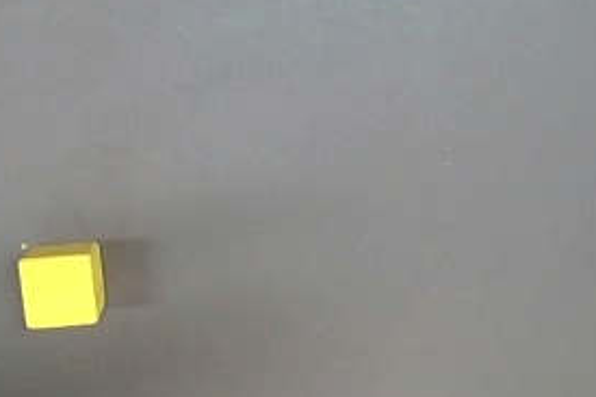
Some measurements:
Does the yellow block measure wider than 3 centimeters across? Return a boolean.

True

